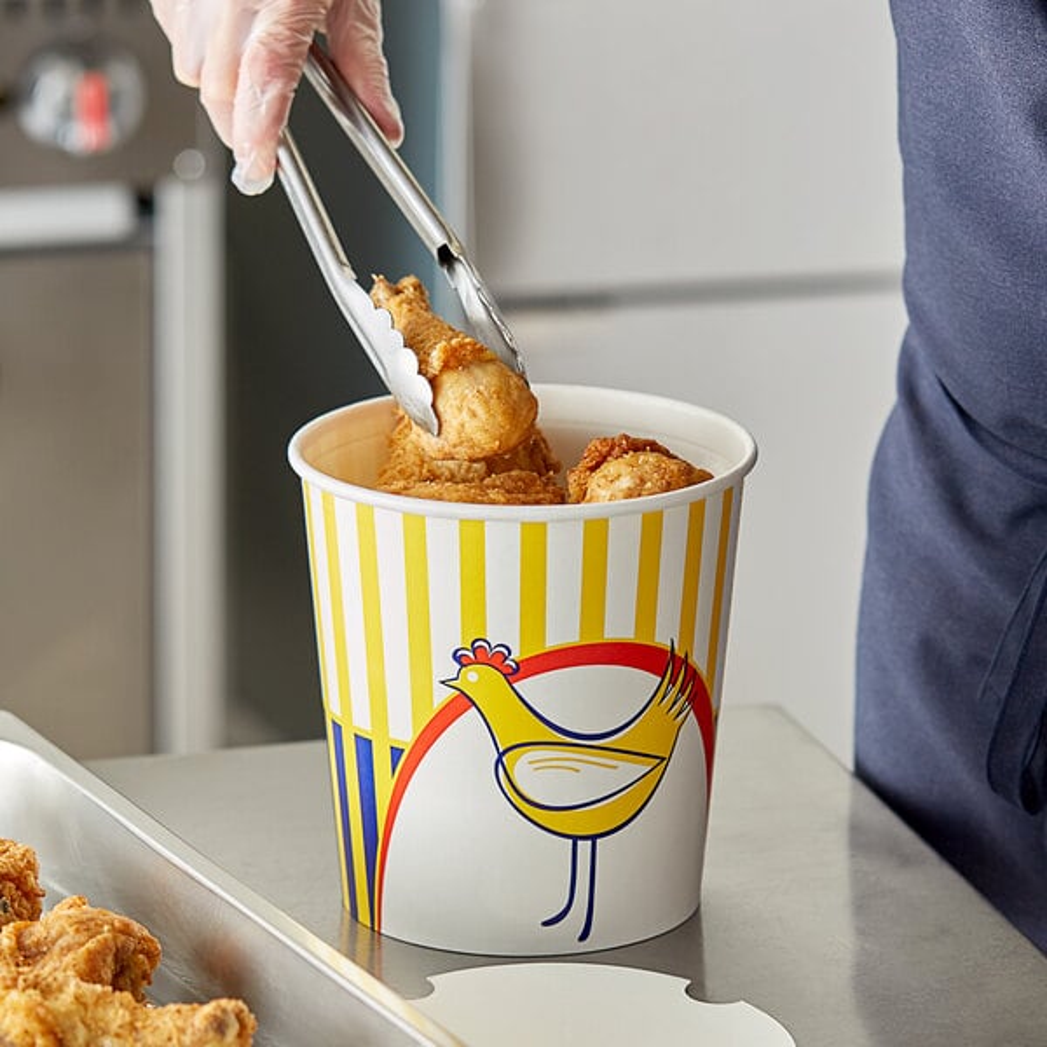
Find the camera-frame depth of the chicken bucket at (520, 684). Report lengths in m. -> 1.14 meters.
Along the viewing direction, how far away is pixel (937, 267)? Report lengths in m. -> 1.38 meters.
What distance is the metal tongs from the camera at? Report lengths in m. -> 1.22 meters.
